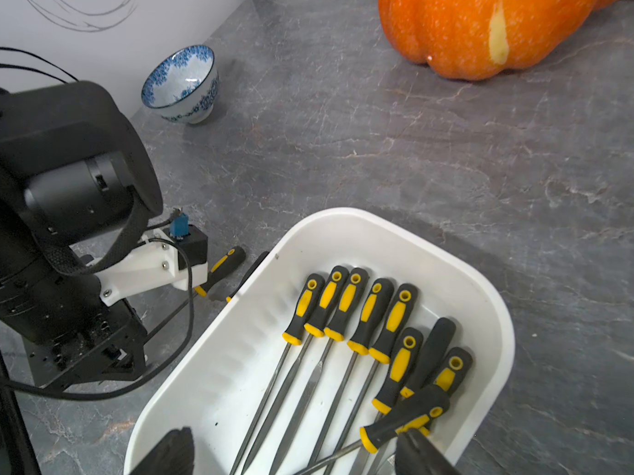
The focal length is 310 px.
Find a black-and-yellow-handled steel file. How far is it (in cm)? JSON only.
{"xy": [404, 299], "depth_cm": 24.3}
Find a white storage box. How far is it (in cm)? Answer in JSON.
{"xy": [208, 396], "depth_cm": 24.9}
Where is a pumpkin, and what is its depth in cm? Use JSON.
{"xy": [474, 35], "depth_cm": 25.9}
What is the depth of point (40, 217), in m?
0.15
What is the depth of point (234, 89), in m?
0.47
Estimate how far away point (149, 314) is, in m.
0.34
